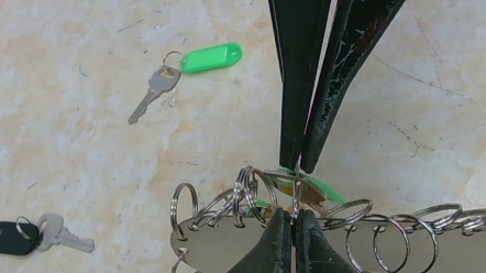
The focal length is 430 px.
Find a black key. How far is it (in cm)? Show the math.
Pixel: (3, 238)
Edge pixels: (11, 254), (13, 222)
Span in pixels = sqrt((13 - 11)**2 + (254 - 222)**2) = 32 px
Real span ~ 2.2 cm
Distance = focal length * real span / span in pixels = 430 * 2.2 / 32 = 29.6 cm
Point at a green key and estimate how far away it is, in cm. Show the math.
Pixel: (225, 55)
Edge pixels: (180, 65), (240, 51)
Span in pixels = sqrt((240 - 180)**2 + (65 - 51)**2) = 62 px
Real span ~ 4.6 cm
Distance = focal length * real span / span in pixels = 430 * 4.6 / 62 = 31.9 cm
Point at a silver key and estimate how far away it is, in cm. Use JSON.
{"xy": [167, 77], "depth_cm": 32.5}
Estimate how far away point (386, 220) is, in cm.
14.7
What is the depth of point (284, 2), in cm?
11.2
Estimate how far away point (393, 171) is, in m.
0.245
